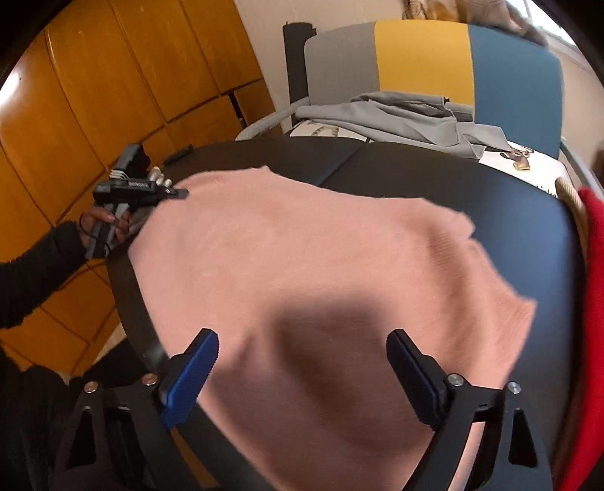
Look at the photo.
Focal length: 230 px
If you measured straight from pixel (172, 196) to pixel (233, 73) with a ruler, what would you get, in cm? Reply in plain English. Pixel (172, 196) and pixel (233, 73) are 132.6 centimetres apart.
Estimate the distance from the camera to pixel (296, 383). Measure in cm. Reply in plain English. The scene depth at pixel (296, 383) is 13.4 centimetres.
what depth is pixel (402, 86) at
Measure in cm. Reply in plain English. Looking through the camera, pixel (402, 86) is about 55.4 centimetres away.
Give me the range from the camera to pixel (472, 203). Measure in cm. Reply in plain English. Pixel (472, 203) appears at a camera distance of 20.4 centimetres.
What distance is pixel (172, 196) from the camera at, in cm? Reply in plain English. The scene depth at pixel (172, 196) is 30.8 centimetres.
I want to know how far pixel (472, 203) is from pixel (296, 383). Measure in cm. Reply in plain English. distance from pixel (472, 203) to pixel (296, 383) is roughly 25.5 centimetres
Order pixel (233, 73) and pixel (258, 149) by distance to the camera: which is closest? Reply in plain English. The nearer to the camera, of pixel (233, 73) and pixel (258, 149), is pixel (258, 149).
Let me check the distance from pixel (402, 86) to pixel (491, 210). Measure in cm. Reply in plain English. Measured point to point, pixel (402, 86) and pixel (491, 210) are 66.6 centimetres apart.
